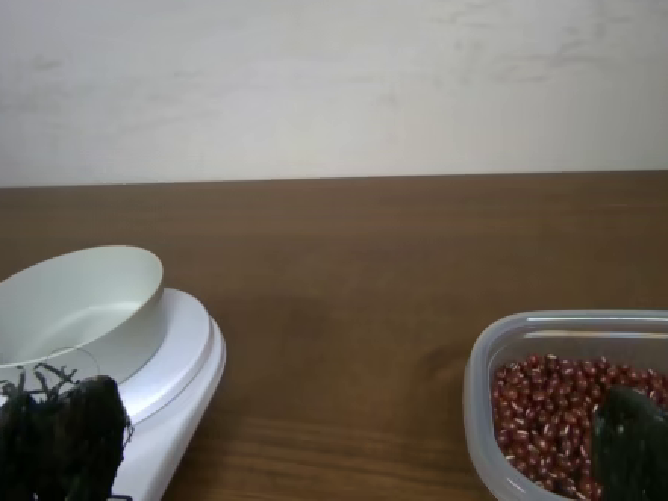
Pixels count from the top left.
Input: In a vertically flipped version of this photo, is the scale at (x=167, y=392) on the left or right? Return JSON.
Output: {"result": "left"}
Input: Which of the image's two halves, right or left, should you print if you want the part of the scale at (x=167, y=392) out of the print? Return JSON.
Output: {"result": "right"}
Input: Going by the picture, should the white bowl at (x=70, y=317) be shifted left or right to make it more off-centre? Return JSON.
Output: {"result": "left"}
